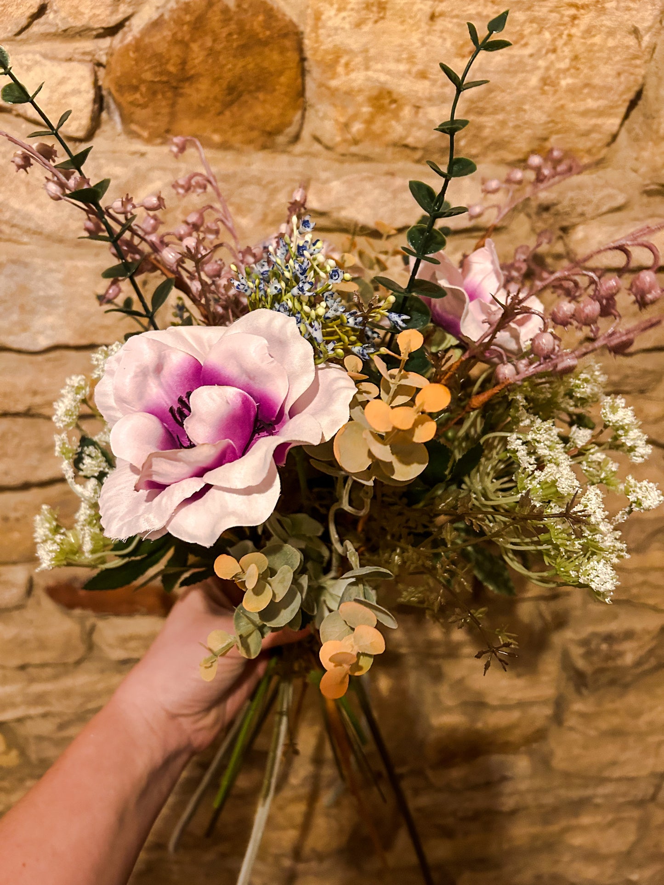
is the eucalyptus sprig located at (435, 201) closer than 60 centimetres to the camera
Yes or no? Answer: Yes.
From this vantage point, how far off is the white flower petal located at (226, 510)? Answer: 28.4 centimetres.
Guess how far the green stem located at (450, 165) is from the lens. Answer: 31.2 centimetres.
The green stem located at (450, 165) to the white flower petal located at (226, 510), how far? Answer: 18.3 centimetres.
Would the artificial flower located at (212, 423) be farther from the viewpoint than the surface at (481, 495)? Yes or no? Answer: No.
